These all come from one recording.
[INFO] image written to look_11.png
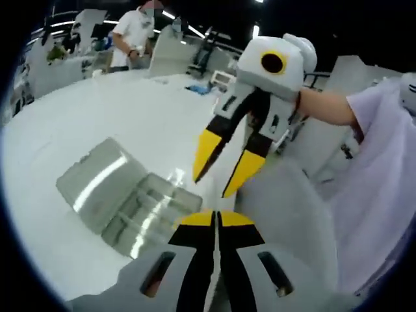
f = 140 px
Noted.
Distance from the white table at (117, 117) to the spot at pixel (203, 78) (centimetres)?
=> 151.0 centimetres.
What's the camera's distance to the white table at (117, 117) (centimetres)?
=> 40.6 centimetres.
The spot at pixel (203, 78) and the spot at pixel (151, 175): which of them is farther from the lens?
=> The spot at pixel (203, 78).
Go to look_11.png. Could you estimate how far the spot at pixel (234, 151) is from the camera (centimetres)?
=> 50.8 centimetres.
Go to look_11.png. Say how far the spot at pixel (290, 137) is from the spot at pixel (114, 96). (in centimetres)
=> 259.7 centimetres.
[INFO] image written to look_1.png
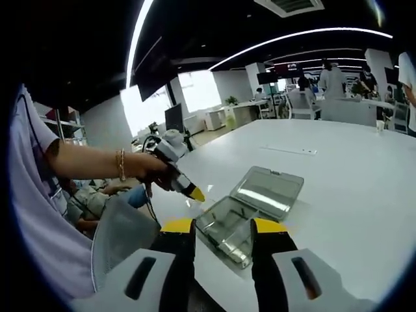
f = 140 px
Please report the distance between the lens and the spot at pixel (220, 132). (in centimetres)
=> 455.4 centimetres.
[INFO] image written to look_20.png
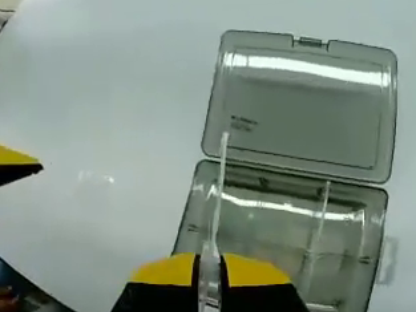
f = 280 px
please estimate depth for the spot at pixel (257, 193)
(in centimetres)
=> 26.1 centimetres.
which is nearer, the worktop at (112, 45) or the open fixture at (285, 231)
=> The open fixture.
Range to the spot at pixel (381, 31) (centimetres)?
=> 28.4 centimetres.
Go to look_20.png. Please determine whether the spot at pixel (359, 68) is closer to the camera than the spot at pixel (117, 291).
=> Yes.
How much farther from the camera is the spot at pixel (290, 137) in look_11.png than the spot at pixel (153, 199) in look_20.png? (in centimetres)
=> 198.2 centimetres.
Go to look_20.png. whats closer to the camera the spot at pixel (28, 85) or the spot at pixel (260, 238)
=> The spot at pixel (260, 238).
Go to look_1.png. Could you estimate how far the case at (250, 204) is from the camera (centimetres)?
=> 30.9 centimetres.
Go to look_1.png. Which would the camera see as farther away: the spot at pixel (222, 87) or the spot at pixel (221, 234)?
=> The spot at pixel (222, 87).
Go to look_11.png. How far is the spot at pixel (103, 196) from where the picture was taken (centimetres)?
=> 16.6 centimetres.
